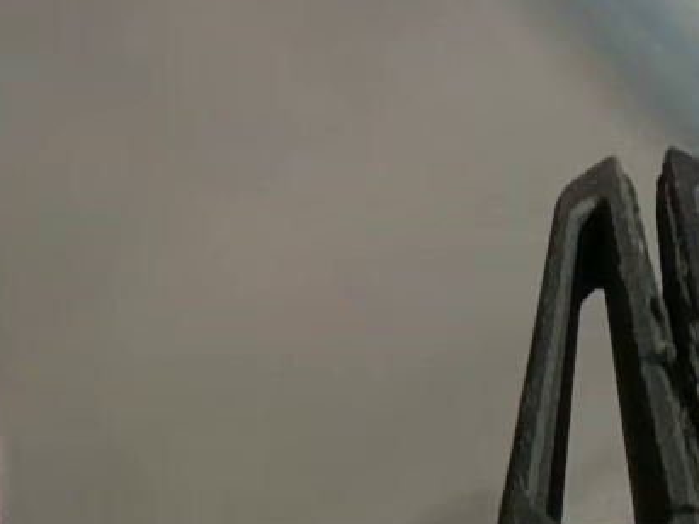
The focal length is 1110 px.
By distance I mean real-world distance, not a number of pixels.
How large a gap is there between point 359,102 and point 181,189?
66 millimetres

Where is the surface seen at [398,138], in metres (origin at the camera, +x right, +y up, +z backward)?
(0.016, 0.038, -0.337)

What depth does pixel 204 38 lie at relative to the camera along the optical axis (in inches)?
12.84

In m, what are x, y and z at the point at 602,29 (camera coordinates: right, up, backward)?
(0.072, 0.066, -0.305)

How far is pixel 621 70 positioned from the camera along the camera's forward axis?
1.024ft

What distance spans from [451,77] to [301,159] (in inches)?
2.14

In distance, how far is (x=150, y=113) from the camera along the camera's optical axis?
1.132 feet

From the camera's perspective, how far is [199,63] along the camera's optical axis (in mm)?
331

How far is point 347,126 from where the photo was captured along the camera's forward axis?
337 millimetres

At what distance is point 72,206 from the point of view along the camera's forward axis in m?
0.372

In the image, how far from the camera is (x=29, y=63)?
0.344 metres

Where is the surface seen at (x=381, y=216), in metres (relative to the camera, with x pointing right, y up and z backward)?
(0.012, 0.015, -0.355)

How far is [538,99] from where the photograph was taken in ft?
1.059

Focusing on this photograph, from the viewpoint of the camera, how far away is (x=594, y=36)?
1.010ft
